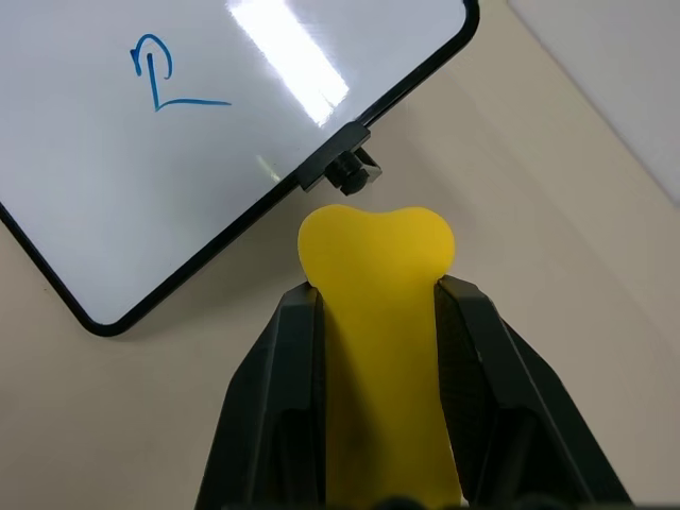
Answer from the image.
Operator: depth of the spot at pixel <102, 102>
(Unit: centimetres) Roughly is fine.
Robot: Approx. 17 cm.
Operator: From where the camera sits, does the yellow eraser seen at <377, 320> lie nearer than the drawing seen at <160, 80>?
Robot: Yes.
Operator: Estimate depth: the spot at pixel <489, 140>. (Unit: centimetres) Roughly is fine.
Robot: Approx. 26 cm.
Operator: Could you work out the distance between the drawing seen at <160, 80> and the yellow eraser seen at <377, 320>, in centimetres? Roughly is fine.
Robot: Approx. 14 cm.
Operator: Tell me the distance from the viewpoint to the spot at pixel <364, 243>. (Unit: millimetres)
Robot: Approx. 91 mm.
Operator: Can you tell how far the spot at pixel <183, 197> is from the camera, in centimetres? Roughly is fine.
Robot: Approx. 17 cm.
